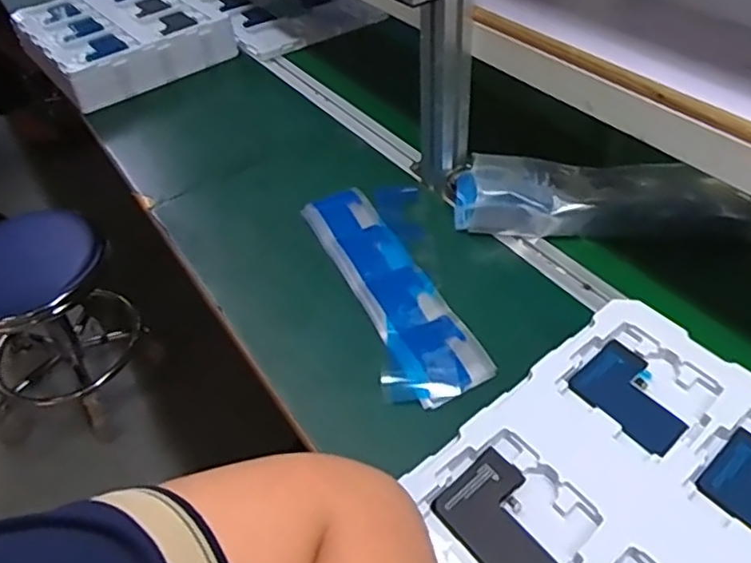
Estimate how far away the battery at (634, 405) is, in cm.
45.1
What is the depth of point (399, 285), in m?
0.644
